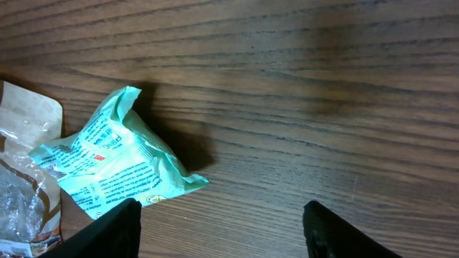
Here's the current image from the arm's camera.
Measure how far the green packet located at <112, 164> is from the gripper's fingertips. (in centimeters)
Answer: Approx. 8 cm
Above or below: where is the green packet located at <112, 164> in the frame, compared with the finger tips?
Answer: Above
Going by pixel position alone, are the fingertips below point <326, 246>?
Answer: No
